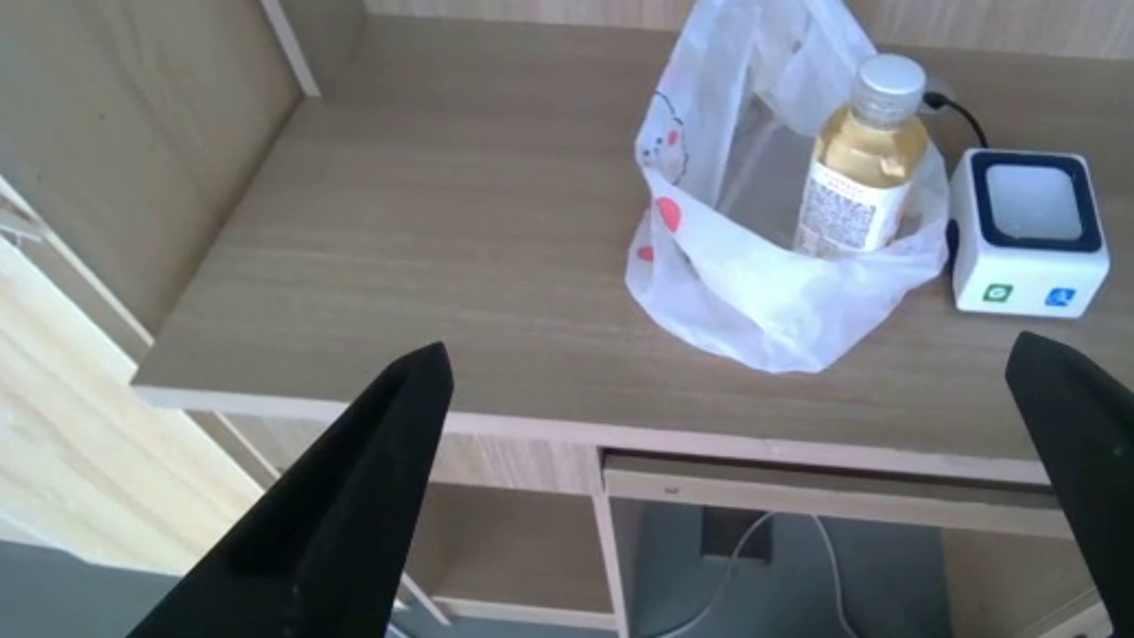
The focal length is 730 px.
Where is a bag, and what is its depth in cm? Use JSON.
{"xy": [774, 306], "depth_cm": 45.3}
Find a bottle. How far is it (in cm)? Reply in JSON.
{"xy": [870, 143], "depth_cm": 41.7}
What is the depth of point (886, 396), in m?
0.489
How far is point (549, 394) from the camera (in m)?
0.484
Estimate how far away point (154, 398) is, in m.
0.493
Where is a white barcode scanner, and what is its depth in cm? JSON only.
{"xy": [1025, 239], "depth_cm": 49.7}
